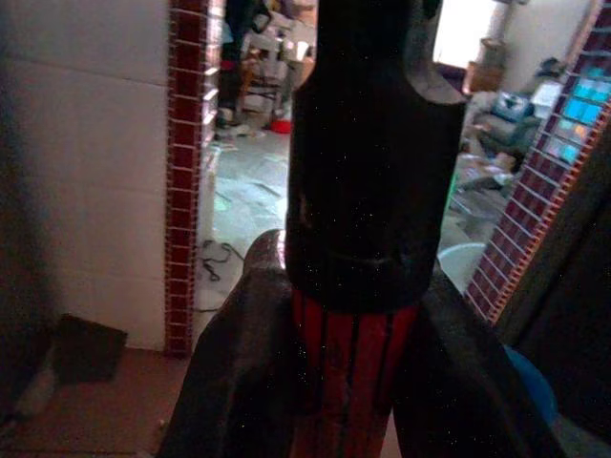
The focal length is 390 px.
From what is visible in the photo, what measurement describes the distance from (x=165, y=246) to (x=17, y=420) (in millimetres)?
455

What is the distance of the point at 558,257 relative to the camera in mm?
978

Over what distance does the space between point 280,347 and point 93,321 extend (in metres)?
1.062

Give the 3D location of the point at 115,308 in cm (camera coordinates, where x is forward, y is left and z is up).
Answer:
(95.1, 47.2, -19.9)

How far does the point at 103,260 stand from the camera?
894 millimetres

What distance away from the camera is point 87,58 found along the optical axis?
70.8 centimetres

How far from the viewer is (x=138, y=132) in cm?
78.0

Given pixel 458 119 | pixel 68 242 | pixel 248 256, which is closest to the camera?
pixel 458 119

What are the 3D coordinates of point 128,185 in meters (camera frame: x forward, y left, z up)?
(0.828, 0.382, 0.090)

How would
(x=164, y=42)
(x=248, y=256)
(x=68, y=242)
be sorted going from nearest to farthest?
1. (x=248, y=256)
2. (x=164, y=42)
3. (x=68, y=242)

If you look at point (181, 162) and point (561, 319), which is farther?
point (561, 319)

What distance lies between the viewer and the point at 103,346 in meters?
0.942

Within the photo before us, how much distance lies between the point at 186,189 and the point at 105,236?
221 mm

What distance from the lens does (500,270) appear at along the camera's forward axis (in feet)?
3.444

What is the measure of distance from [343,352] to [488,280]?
3.774 ft

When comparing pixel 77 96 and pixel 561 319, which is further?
pixel 561 319

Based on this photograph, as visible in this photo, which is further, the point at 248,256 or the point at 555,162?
the point at 555,162

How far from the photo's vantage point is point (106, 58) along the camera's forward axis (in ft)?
2.331

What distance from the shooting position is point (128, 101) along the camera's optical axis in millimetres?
750

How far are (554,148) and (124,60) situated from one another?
3.180ft

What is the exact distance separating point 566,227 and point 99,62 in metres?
1.082

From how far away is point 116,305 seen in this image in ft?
3.109

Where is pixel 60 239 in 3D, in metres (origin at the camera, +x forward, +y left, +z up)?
(0.863, 0.549, -0.027)
